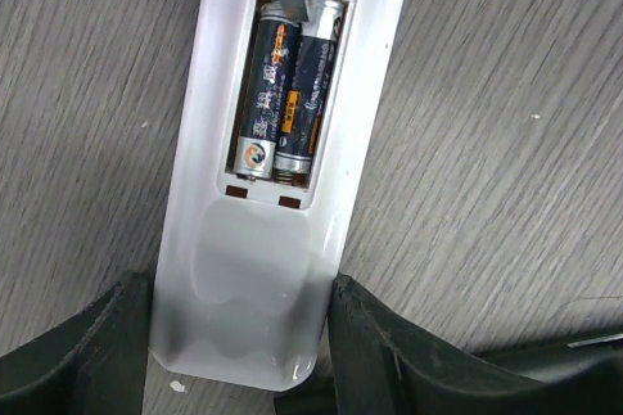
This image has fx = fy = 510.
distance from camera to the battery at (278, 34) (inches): 4.7
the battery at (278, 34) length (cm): 4.0
